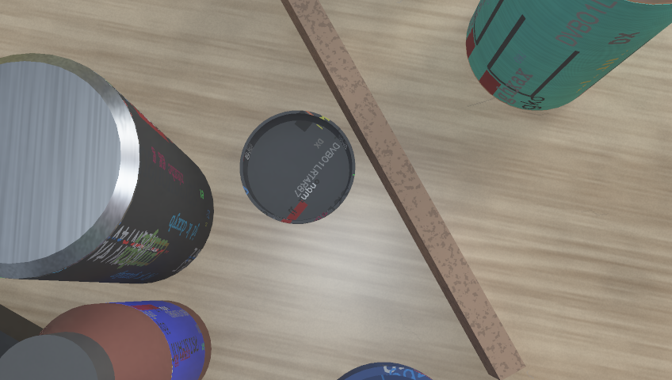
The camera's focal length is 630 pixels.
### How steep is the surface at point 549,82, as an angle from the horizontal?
90 deg

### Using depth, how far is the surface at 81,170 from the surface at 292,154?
0.133 meters

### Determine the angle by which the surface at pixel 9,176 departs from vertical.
90 deg

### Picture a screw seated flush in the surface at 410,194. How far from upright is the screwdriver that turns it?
0 deg

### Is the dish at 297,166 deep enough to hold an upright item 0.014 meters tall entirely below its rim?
nope

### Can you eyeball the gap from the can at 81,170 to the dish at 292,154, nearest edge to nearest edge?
0.015 meters

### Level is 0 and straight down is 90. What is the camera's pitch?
81 deg

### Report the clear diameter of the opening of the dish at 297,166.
0.050 meters

